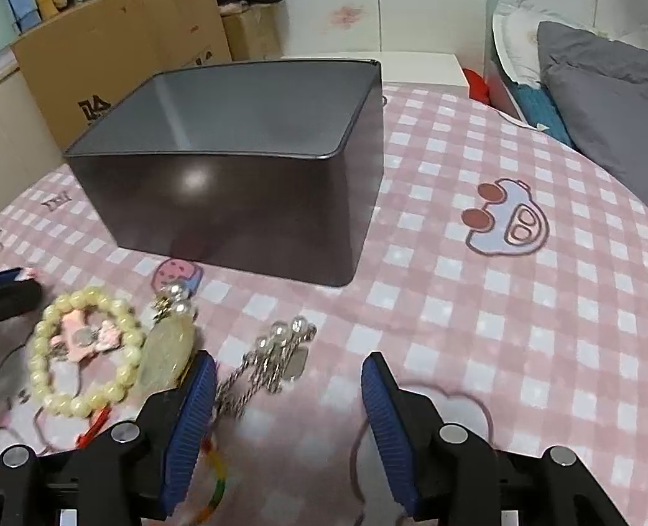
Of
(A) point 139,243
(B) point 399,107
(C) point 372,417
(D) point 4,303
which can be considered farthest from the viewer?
(B) point 399,107

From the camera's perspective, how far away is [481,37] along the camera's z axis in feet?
3.534

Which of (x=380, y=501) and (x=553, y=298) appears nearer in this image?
(x=380, y=501)

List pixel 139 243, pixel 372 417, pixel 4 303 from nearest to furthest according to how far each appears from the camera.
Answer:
pixel 372 417, pixel 4 303, pixel 139 243

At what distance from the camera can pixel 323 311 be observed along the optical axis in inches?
6.29

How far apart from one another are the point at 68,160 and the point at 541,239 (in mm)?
239

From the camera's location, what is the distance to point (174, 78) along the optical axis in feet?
0.648

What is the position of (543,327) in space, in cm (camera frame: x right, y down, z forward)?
(9.4, 2.7, 14.3)

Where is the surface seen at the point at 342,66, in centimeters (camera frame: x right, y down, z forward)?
(1.1, -9.7, 17.4)

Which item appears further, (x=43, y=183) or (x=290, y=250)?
(x=43, y=183)

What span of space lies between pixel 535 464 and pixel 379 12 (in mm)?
1355

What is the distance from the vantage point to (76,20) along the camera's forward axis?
0.546 metres

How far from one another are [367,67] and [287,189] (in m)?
0.088

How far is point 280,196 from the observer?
0.445ft

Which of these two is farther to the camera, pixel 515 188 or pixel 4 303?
pixel 515 188

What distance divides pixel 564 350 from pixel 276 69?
191 mm

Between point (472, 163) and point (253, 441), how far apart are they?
192mm

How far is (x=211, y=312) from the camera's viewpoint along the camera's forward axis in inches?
6.49

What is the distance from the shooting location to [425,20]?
1080 mm

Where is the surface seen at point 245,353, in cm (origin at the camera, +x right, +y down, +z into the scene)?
(-3.1, 3.6, 14.9)

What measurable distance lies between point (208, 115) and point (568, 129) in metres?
0.843

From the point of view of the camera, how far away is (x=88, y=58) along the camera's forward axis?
624mm

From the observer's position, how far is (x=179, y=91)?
0.588 ft
